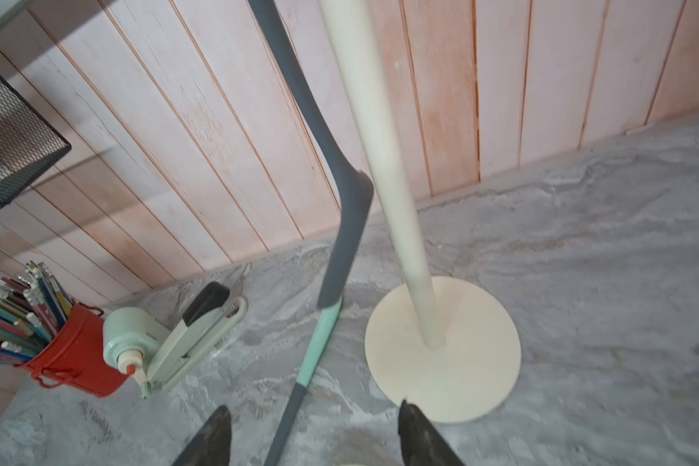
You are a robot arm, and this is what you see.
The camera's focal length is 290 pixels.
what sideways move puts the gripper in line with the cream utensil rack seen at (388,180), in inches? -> Right: 1.4in.
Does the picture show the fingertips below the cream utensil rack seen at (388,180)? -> Yes.
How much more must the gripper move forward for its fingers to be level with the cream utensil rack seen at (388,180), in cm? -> 8.7cm.
